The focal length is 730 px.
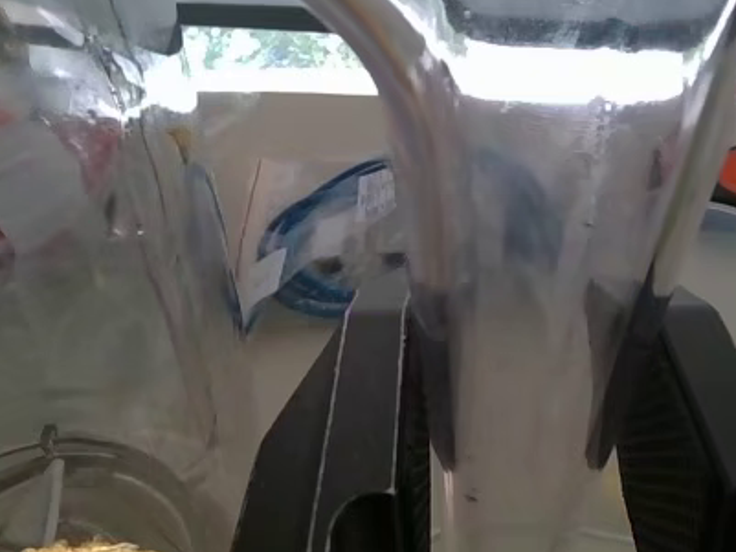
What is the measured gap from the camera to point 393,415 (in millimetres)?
66

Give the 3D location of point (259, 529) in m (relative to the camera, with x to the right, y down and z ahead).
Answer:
(-0.009, 0.021, 0.060)

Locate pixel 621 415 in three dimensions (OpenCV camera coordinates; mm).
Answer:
(28, 16, 79)

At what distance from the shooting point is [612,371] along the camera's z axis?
74mm

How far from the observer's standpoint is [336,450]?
0.064 m

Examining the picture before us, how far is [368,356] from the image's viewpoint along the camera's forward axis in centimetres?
7.2

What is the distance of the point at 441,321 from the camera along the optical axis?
7.4cm

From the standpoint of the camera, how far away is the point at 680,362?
68mm

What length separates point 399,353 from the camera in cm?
7.2

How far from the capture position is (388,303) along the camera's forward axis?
0.259 ft

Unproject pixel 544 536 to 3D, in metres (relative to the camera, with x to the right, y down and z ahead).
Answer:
(0.025, 0.037, 0.101)

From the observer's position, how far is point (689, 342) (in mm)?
70
